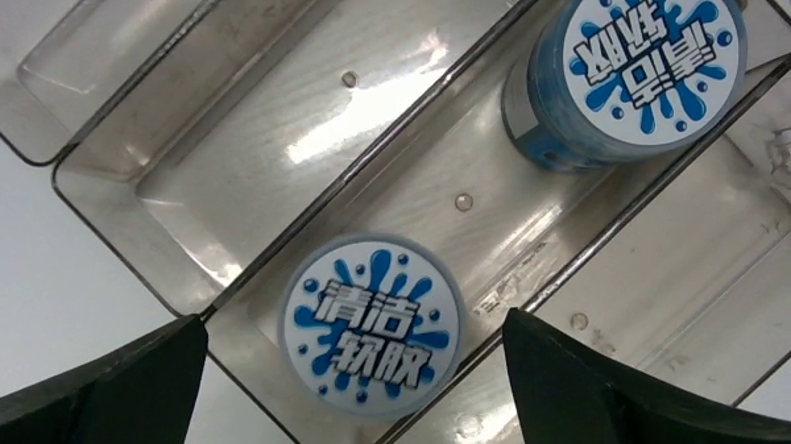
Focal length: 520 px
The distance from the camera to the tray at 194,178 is 24.6 cm.
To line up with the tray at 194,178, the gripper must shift left.
